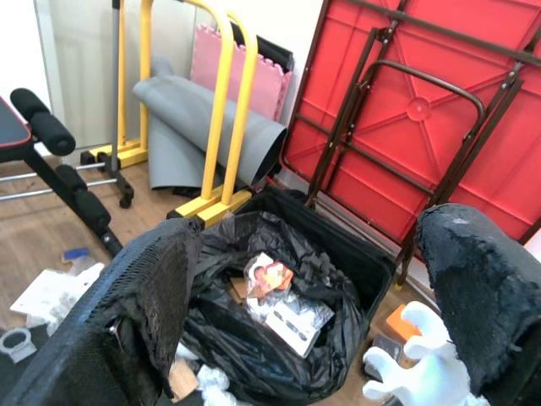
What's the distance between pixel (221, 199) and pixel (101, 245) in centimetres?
Close to 47.3 centimetres.
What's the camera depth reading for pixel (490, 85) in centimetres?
That's 86.0 centimetres.
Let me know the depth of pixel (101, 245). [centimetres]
I'd estimate 112.1 centimetres.
